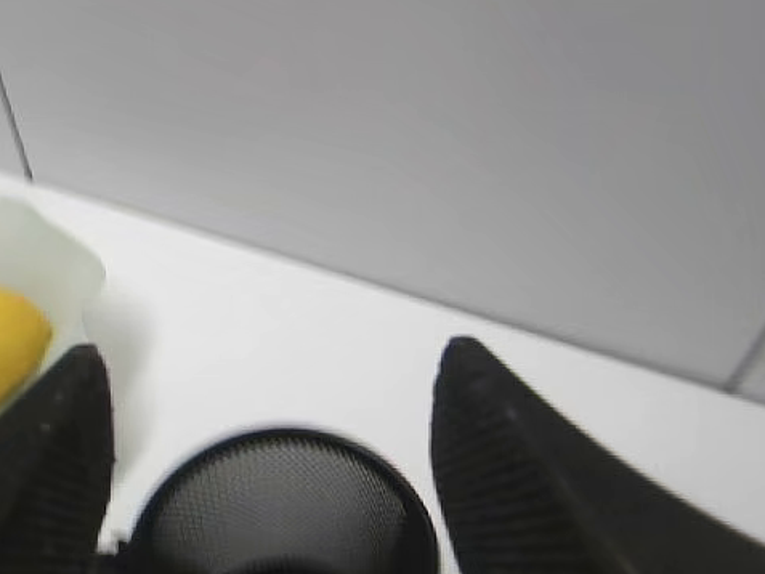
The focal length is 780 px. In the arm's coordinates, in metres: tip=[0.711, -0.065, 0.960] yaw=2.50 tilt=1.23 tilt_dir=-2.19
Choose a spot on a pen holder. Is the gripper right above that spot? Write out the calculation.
Pen holder: at (281, 536)
Spot straight below the gripper: below the image
Offset right in the image ≈ -0.005 m
Offset up in the image ≈ 0.035 m
Image right, in the arm's axes = (cos(yaw), sin(yaw)) = (cos(2.50), sin(2.50)) = (-0.801, 0.598)
Image up, in the arm's axes = (-sin(yaw), cos(yaw)) = (-0.598, -0.801)
Move = offset right × image right + offset up × image up = -0.005 × (-0.801, 0.598) + 0.035 × (-0.598, -0.801) = (-0.017, -0.031) m
New position = tip + move = (0.711, -0.065) + (-0.017, -0.031) = (0.694, -0.096) m
Length of the move = √((-0.017)² + (-0.031)²) = 0.035 m
Lined up (within 0.02 m)? 0.035 ≥ 0.02, so no
